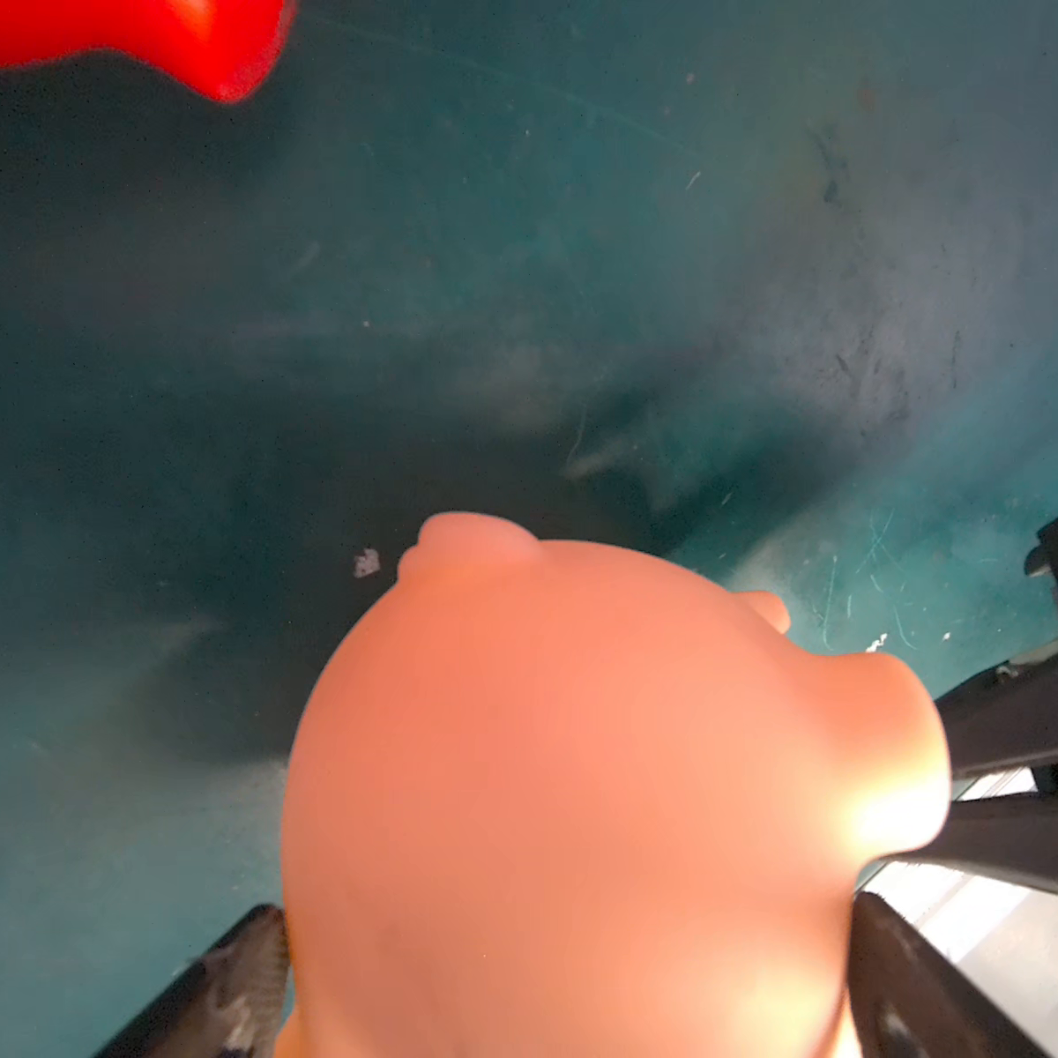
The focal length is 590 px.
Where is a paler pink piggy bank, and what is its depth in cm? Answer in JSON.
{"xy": [599, 795], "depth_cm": 7.5}
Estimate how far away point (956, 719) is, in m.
0.118
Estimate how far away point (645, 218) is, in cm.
13.6
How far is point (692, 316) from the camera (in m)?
0.148
